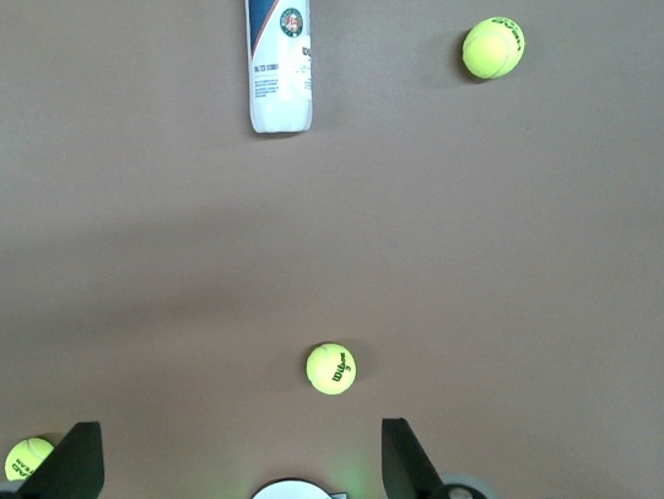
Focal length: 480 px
<question>how wide the yellow-green tennis ball seen at 494,48 is in meters? Leave out the unit.</question>
<answer>0.066</answer>
